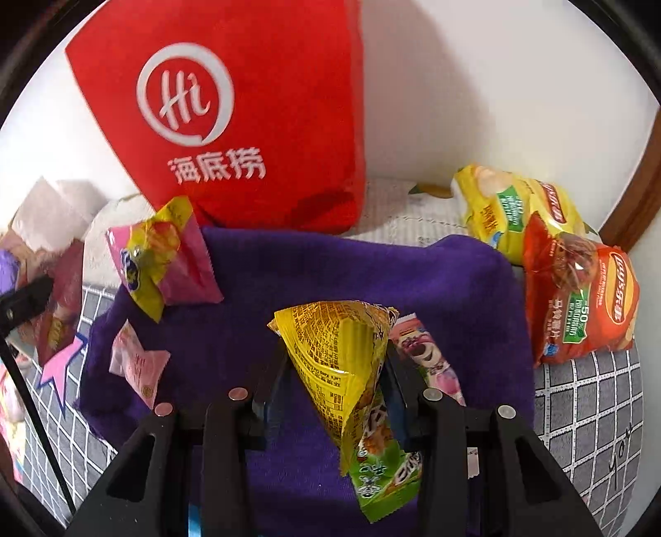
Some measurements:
Q1. what is distance of the bear packet at column 426, row 355 to the camera
[cm] Leave out the unit.
A1. 14.7

Q2. Pixel column 237, row 166 or pixel column 331, row 135: which one is farther away from the camera?
A2. pixel column 237, row 166

Q3. Which lies at the greater depth: pixel column 413, row 206 or pixel column 232, row 151?
A3. pixel column 413, row 206

